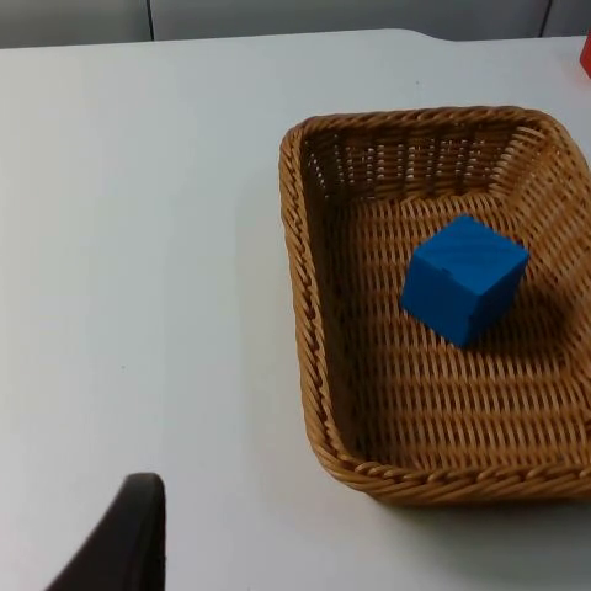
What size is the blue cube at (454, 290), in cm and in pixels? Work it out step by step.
Physical span ≈ 7.1 cm
Edges: (433, 329), (490, 228)
Span in pixels = √((490 − 433)² + (329 − 228)²) = 116 px
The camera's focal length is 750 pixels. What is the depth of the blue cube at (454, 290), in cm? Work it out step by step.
Depth = focal length × physical span / span in pixels = 750 × 7.1 / 116 = 45.9 cm
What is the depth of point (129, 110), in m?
0.697
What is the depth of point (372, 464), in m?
0.375
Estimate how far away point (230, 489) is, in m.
0.435
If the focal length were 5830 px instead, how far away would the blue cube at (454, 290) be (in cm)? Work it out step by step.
Depth = focal length × physical span / span in pixels = 5830 × 7.1 / 116 = 356.8 cm
